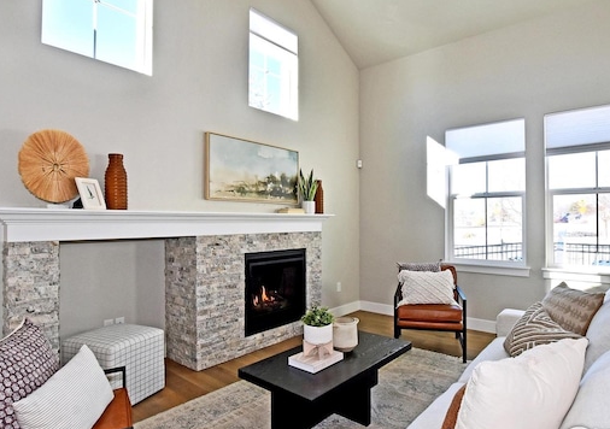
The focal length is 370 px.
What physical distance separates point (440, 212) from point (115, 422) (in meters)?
4.12

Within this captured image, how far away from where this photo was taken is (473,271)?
14.4ft

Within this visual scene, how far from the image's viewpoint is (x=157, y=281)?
3.62 meters

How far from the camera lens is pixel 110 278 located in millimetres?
3325

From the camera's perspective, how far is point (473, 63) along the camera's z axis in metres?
4.51

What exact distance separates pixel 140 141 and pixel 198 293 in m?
1.40

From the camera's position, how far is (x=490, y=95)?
4.37 meters

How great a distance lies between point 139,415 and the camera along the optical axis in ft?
8.29

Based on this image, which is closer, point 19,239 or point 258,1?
point 19,239

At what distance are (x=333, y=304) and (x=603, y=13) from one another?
4405 mm

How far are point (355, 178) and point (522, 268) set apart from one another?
99.2 inches

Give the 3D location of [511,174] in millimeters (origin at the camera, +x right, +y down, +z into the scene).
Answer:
(2423, -468, 4238)

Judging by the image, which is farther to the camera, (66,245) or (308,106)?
(308,106)

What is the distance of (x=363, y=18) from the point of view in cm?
477

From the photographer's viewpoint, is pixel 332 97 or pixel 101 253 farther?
pixel 332 97

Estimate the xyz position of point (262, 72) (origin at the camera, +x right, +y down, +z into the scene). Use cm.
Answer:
(-49, -164, 441)

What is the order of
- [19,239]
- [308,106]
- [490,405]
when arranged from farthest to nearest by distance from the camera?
[308,106] > [19,239] > [490,405]

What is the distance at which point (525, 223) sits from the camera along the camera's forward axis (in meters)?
4.09

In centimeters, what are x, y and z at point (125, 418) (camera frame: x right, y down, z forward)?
(-82, 94, 170)

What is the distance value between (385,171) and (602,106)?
98.7 inches

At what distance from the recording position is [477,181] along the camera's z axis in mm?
4495

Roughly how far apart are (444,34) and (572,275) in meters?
3.17

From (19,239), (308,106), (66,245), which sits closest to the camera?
(19,239)
